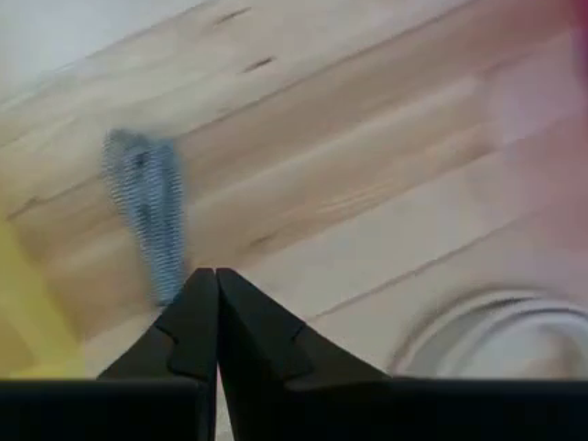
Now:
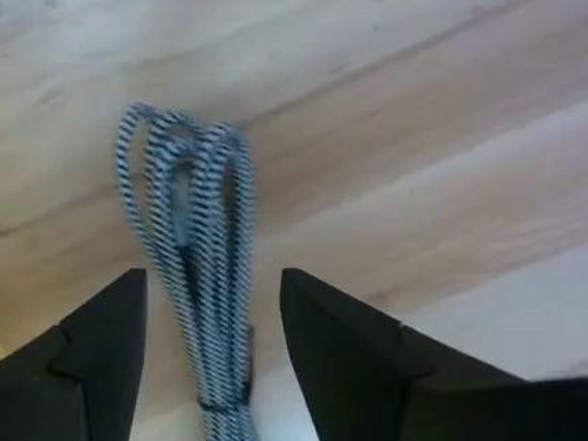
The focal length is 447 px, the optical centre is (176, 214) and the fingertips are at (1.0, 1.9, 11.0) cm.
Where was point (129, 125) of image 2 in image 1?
[112, 140]
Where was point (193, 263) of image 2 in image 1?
[149, 217]
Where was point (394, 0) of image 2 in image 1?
[250, 74]
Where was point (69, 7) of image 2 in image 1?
[83, 78]
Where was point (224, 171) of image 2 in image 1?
[164, 166]
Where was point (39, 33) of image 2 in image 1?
[66, 91]
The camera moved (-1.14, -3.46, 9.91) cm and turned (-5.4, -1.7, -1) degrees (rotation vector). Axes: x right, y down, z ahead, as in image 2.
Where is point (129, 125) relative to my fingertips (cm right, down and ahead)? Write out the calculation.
In image 1: (112, 140)
Lens distortion: small
Without the rotation = (112, 140) rotated by (5.4, 1.7, 1) degrees = (126, 95)
Parallax in y = 95 − 125 = -30 px
Pixels from centre = 95 − 214 = -119 px
Depth = (focal length × move down − pixels from centre × move ahead) / parallax = (447 × (-3.46) − (-119) × 9.91) / (-30) = (-1546.62 − (-1179.29)) / (-30) = -367.33 / (-30) = 12.2 cm
Right of the camera = (x − centre x) × depth / focal length = (129 − 176) × 12.2 / 447 = -1.3 cm
Down from the camera = (y − centre y) × depth / focal length = (125 − 214) × 12.2 / 447 = -2.4 cm
Offset = (right, down, depth) − fingertips = (-1.3, -2.4, 12.2) − (1.0, 1.9, 11.0) = (-2.3, -4.3, 1.2) cm
Between the fingers? no
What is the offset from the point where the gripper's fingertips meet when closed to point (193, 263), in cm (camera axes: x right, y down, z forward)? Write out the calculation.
In image 1: (149, 217)
Lens distortion: small
Without the rotation = (149, 217) rotated by (5.4, 1.7, 1) degrees = (163, 174)
Parallax in y = 174 − 263 = -89 px
Pixels from centre = 174 − 214 = -40 px
Depth = (focal length × move down − pixels from centre × move ahead) / parallax = (447 × (-3.46) − (-40) × 9.91) / (-89) = (-1546.62 − (-396.4)) / (-89) = -1150.22 / (-89) = 12.9 cm
Right of the camera = (x − centre x) × depth / focal length = (193 − 176) × 12.9 / 447 = 0.5 cm
Down from the camera = (y − centre y) × depth / focal length = (263 − 214) × 12.9 / 447 = 1.4 cm
Offset = (right, down, depth) − fingertips = (0.5, 1.4, 12.9) − (1.0, 1.9, 11.0) = (-0.5, -0.5, 1.9) cm
Between the fingers? no
